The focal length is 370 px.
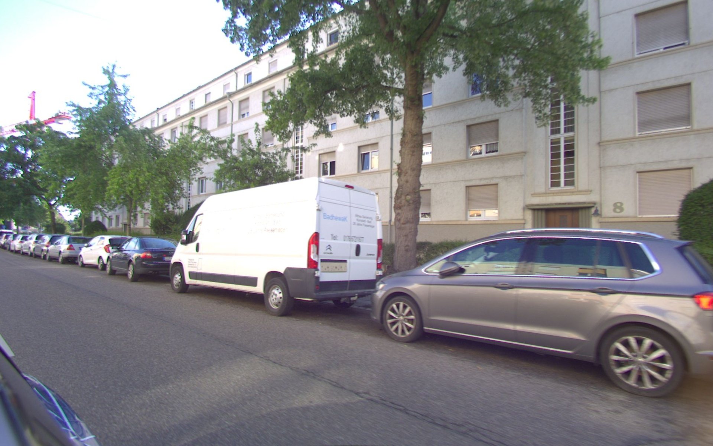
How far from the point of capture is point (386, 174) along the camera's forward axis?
71.1 ft

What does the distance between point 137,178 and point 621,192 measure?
84.5 ft

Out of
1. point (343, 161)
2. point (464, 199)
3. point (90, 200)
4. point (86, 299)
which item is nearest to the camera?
point (86, 299)

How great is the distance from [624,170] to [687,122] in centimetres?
237

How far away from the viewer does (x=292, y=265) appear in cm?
641

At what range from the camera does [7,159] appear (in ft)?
124

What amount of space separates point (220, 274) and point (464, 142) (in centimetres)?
1442

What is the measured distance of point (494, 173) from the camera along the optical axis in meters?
17.5

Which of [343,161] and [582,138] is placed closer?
[582,138]

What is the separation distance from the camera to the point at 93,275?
13.2 meters

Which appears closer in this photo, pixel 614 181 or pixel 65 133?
pixel 614 181

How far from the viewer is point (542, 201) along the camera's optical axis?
16.2 metres

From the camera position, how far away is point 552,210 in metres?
16.4

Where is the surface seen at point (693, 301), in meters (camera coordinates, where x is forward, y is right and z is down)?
(3.30, 3.05, 0.69)

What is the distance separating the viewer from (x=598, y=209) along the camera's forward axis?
584 inches

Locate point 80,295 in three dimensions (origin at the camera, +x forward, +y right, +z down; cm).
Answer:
(864, -630, 167)

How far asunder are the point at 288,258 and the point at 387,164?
16.0 meters

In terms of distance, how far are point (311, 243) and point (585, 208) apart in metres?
13.8

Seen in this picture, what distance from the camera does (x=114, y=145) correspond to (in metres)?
27.7

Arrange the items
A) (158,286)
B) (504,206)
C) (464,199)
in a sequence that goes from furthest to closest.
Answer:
1. (464,199)
2. (504,206)
3. (158,286)

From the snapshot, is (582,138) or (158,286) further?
(582,138)

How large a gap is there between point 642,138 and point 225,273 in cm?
1547

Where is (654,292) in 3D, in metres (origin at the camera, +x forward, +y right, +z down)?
(3.49, 2.85, 0.65)
